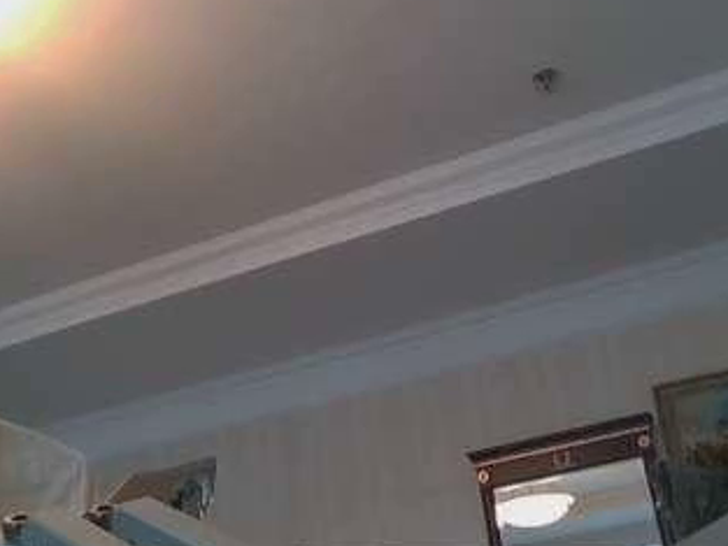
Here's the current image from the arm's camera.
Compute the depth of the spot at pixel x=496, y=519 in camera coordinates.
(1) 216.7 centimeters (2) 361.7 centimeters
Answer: 2
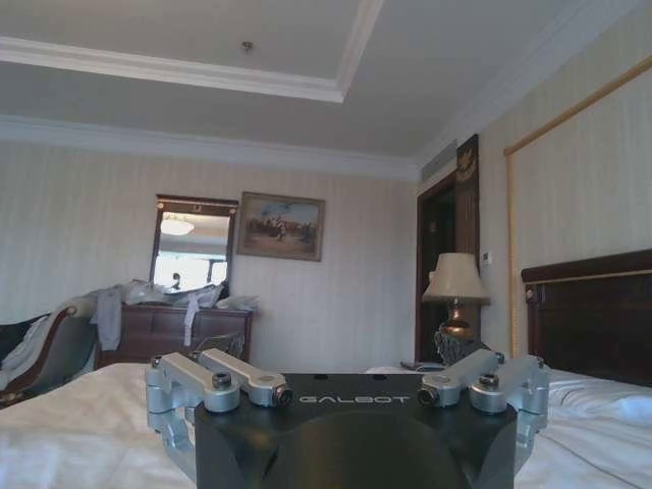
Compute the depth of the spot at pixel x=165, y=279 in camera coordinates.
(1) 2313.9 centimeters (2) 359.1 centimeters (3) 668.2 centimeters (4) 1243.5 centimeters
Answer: 2
